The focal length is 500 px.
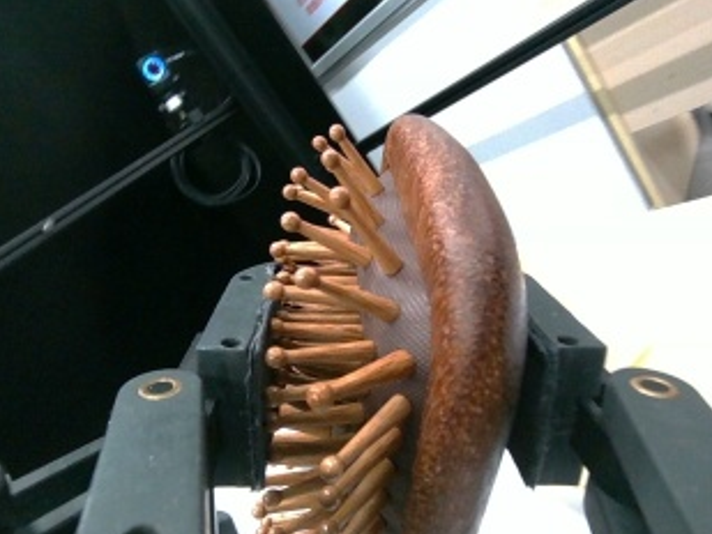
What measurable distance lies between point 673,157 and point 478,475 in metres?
1.753

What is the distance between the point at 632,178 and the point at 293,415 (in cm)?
151.3

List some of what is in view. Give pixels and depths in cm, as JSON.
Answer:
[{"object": "brush", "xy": [459, 281], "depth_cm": 7.1}]

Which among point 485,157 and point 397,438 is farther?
point 485,157

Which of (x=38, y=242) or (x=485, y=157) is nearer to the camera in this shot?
(x=38, y=242)

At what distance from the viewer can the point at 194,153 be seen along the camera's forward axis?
4.876ft

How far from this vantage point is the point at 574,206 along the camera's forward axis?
1495mm

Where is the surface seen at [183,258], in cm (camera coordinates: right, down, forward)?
(-50.0, -2.3, 142.7)

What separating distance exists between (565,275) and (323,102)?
1.231m

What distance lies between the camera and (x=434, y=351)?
0.236 feet

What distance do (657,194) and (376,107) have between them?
0.852 m

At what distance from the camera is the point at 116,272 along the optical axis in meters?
1.298

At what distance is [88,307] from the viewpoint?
1.240 m

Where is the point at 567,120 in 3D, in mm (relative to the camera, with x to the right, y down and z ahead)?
(568, -393, 1366)

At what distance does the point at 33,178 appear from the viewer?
1.194m

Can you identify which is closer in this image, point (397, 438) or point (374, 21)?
point (397, 438)

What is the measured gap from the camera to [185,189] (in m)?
1.452

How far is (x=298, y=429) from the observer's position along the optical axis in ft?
0.285
